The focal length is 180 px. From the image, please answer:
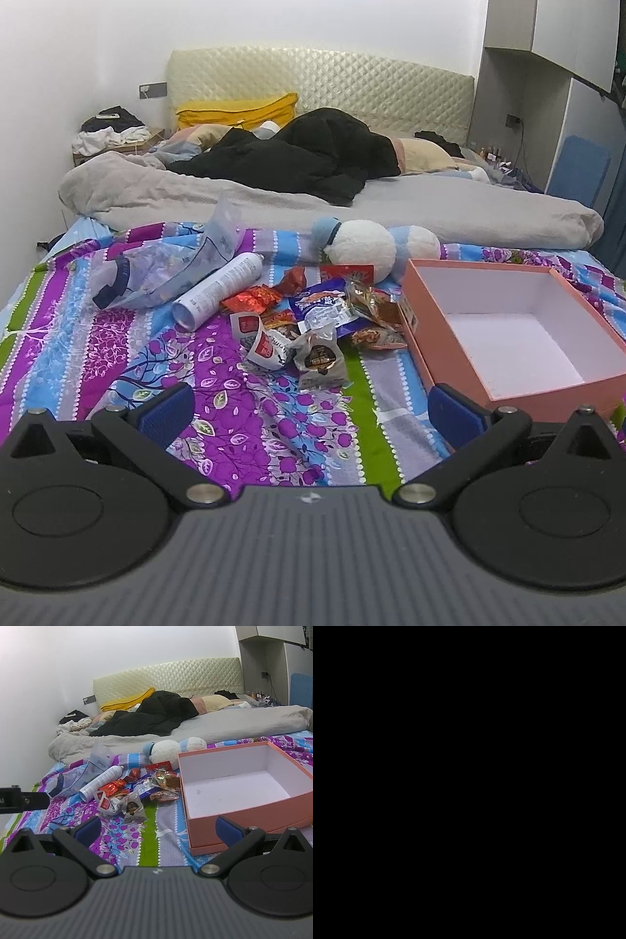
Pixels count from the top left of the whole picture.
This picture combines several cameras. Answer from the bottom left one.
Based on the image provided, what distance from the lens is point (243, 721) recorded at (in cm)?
85.9

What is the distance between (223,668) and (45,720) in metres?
2.11

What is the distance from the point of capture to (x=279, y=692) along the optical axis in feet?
5.22

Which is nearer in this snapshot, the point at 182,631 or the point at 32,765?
the point at 32,765

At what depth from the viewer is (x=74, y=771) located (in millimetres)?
768

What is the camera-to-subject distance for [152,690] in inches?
69.99

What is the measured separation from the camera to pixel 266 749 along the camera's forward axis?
542mm

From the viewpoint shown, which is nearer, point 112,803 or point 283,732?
point 112,803

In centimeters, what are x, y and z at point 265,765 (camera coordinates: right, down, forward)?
(40.5, -6.0, 57.5)

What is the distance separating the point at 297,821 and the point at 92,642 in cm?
252.3

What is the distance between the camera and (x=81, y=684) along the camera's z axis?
1.90 m

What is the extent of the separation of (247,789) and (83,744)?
2.939 ft

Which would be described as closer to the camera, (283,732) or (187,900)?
(187,900)

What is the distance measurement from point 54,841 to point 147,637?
7.619ft

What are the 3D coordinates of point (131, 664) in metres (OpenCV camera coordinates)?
(-0.299, -1.399, 1.797)

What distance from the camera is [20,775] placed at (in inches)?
47.22

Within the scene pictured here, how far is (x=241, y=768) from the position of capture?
59.1cm
